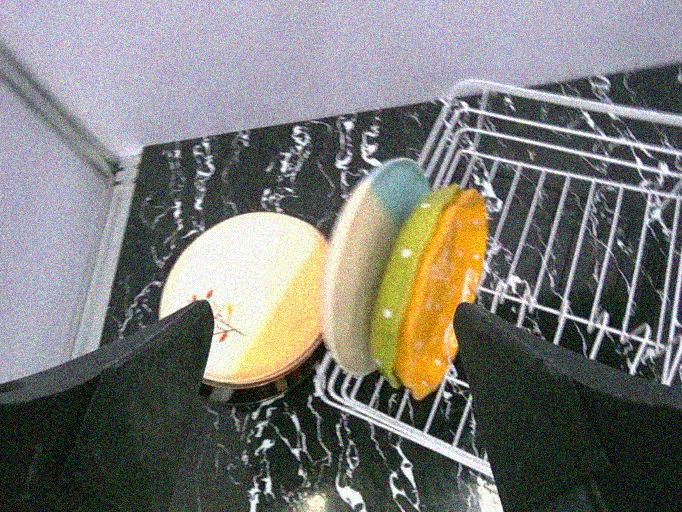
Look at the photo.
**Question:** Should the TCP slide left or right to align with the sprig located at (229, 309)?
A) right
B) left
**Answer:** B

